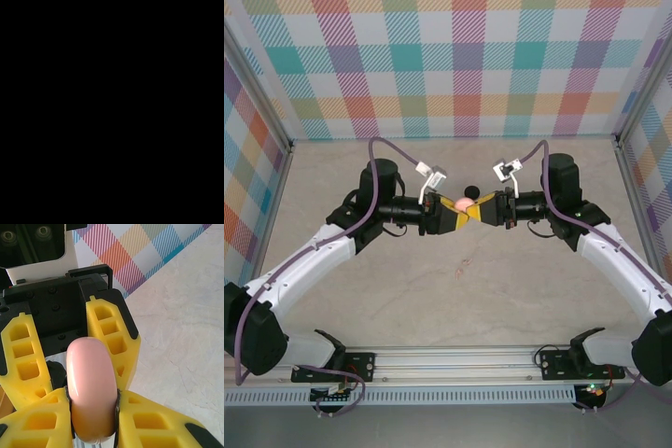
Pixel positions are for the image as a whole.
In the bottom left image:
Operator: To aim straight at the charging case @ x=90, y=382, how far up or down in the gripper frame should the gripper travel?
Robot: 0.020 m up
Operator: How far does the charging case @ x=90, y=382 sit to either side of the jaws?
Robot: 0.002 m left
